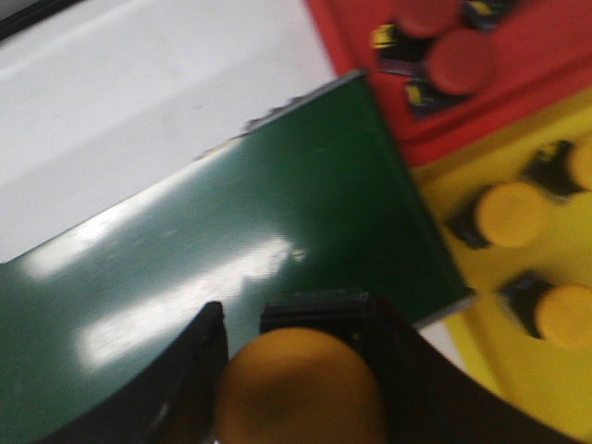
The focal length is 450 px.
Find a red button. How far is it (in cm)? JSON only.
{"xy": [459, 62], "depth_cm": 25.9}
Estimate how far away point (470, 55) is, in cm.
25.9
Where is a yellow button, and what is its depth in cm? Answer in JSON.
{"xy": [297, 386], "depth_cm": 9.0}
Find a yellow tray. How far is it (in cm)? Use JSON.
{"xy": [546, 379], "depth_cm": 32.1}
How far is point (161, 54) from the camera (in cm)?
35.7
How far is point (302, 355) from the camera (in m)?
0.093
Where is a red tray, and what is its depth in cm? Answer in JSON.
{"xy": [541, 42], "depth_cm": 34.0}
